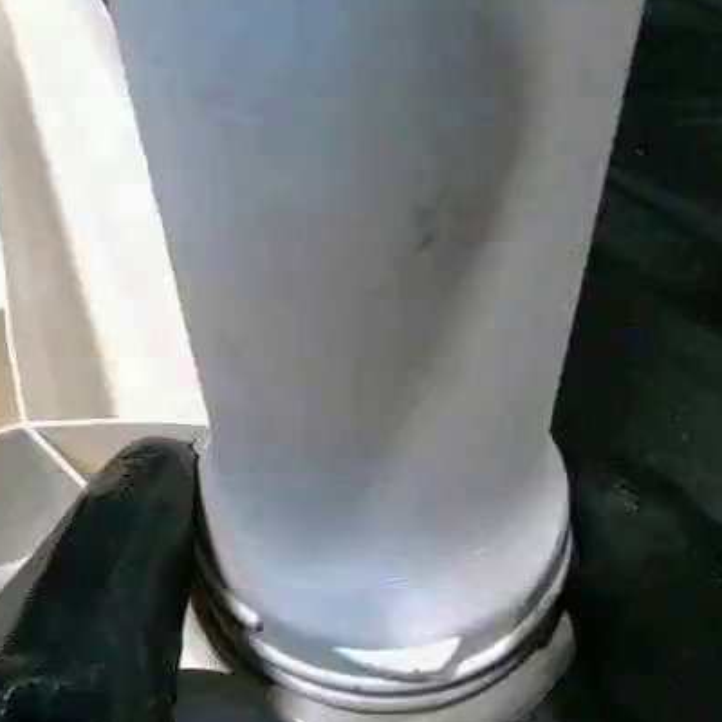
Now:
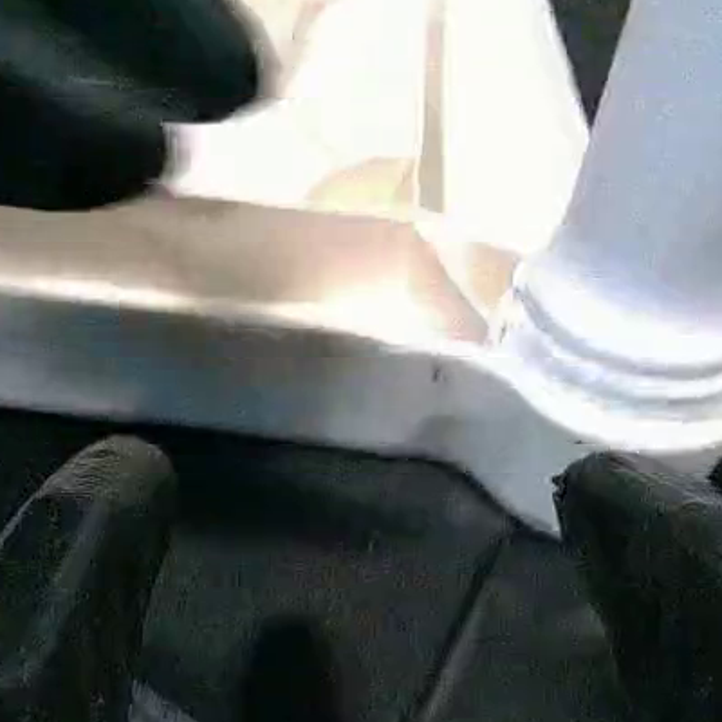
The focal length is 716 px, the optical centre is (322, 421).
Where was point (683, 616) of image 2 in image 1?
on the gripper
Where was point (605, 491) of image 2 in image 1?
on the gripper
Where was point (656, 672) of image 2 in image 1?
on the gripper
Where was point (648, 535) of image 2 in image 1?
on the gripper
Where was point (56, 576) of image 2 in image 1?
on the gripper
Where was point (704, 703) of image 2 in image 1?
on the gripper
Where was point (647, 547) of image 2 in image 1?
on the gripper
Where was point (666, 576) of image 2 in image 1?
on the gripper
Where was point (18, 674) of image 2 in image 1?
on the gripper
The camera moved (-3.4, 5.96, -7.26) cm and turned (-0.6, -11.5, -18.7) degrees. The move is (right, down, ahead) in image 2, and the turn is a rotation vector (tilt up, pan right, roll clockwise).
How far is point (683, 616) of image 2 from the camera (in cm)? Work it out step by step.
Same point in image 1: it moves with the camera, so can't triangulate
Estimated depth ≈ 7.4 cm
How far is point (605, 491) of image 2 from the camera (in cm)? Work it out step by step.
Same point in image 1: it moves with the camera, so can't triangulate
Estimated depth ≈ 8.9 cm
